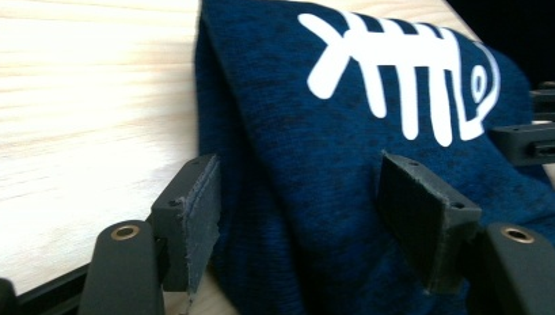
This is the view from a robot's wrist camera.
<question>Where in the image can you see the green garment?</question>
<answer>Not in the image</answer>
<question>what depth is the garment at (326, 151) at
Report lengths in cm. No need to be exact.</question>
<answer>9</answer>
